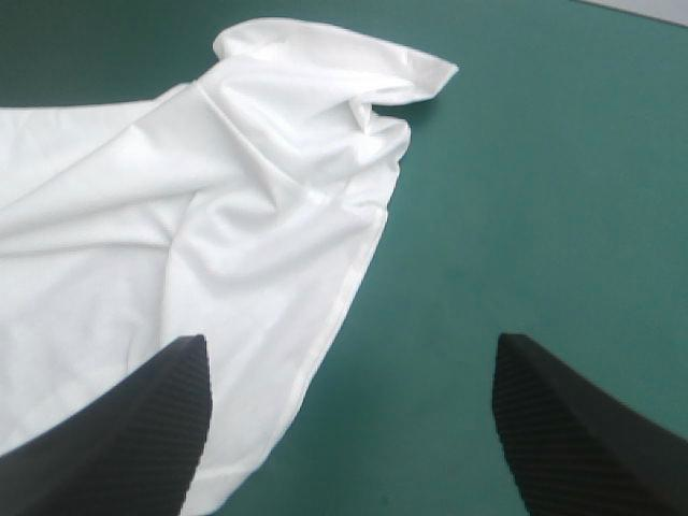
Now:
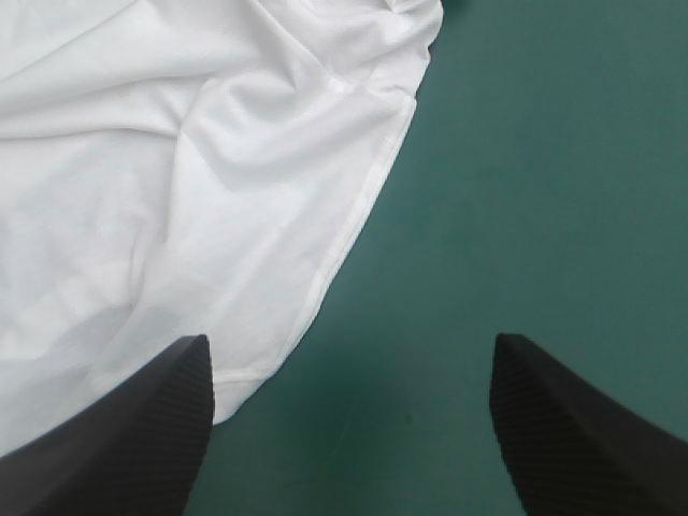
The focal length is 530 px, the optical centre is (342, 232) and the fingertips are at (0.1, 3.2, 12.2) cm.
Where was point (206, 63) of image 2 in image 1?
[193, 184]
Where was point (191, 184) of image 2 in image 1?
[182, 293]
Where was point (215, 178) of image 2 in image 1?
[203, 288]
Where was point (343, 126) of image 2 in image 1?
[321, 237]
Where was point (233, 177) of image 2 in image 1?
[220, 286]
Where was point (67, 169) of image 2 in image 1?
[64, 280]
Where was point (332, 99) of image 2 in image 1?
[310, 211]
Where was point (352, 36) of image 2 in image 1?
[327, 159]
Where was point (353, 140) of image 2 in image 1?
[330, 247]
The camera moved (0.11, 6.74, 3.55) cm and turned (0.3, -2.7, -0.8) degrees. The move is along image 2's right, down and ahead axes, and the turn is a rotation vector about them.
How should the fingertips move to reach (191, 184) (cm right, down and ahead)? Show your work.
Match in image 1: (182, 293)
Lens distortion: small
Corrected for the turn = (182, 293) rotated by (-0.3, 2.7, 0.8) degrees = (208, 293)
Disparity in y = 293 - 184 = 109 px
Pixels from centre = 293 - 232 = 61 px
Depth = (focal length * move down - pixels from centre * move ahead) / disparity = (530 * 6.74 - 61 * 3.55) / 109 = (3572.2 - 216.55) / 109 = 3355.65 / 109 = 30.8 cm
Right of the camera = (x - centre x) * depth / focal length = (191 - 342) * 30.8 / 530 = -8.8 cm
Down from the camera = (y - centre y) * depth / focal length = (184 - 232) * 30.8 / 530 = -2.8 cm
Offset = (right, down, depth) - fingertips = (-8.8, -2.8, 30.8) - (0.1, 3.2, 12.2) = (-8.9, -6.0, 18.6) cm
If I closed now, would that point be between the fingertips? no
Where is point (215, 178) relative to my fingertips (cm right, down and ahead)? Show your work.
Match in image 1: (203, 288)
Lens distortion: small
Corrected for the turn = (203, 288) rotated by (-0.3, 2.7, 0.8) degrees = (229, 288)
Disparity in y = 288 - 178 = 110 px
Pixels from centre = 288 - 232 = 56 px
Depth = (focal length * move down - pixels from centre * move ahead) / disparity = (530 * 6.74 - 56 * 3.55) / 110 = (3572.2 - 198.8) / 110 = 3373.4 / 110 = 30.7 cm
Right of the camera = (x - centre x) * depth / focal length = (215 - 342) * 30.7 / 530 = -7.4 cm
Down from the camera = (y - centre y) * depth / focal length = (178 - 232) * 30.7 / 530 = -3.1 cm
Offset = (right, down, depth) - fingertips = (-7.4, -3.1, 30.7) - (0.1, 3.2, 12.2) = (-7.5, -6.3, 18.5) cm
If I closed now, would that point be between the fingertips? no
